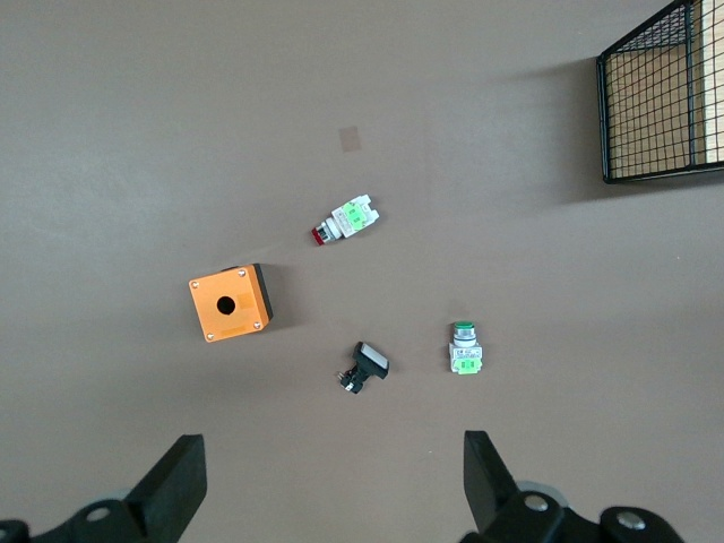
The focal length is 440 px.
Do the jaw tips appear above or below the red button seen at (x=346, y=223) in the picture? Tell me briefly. The jaw tips appear below the red button seen at (x=346, y=223) in the picture.
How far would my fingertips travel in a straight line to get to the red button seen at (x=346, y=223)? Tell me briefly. From the end effector fingertips to the red button seen at (x=346, y=223) it is 15.5 inches.
